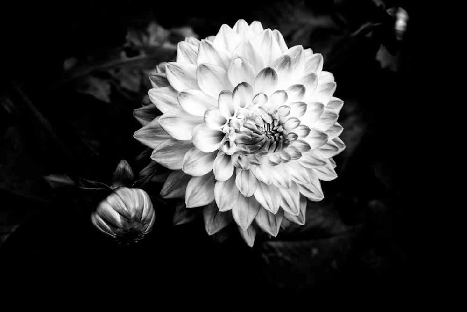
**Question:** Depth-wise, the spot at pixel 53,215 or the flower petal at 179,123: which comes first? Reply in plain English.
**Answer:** From the camera's viewpoint, the closer of the spot at pixel 53,215 and the flower petal at 179,123 is the flower petal at 179,123.

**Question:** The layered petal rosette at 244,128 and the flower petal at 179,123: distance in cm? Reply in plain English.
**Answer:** As the crow flies, the layered petal rosette at 244,128 to the flower petal at 179,123 is 3.3 centimeters.

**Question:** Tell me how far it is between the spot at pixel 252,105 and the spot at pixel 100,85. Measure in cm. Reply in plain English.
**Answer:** The distance of the spot at pixel 252,105 from the spot at pixel 100,85 is about 13.4 centimeters.

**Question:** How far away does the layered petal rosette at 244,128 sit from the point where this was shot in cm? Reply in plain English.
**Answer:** The distance from the camera to the layered petal rosette at 244,128 is 23.7 centimeters.

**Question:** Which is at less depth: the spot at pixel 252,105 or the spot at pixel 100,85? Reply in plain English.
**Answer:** Comparing the spot at pixel 252,105 with the spot at pixel 100,85, the nearer to the camera is the spot at pixel 252,105.

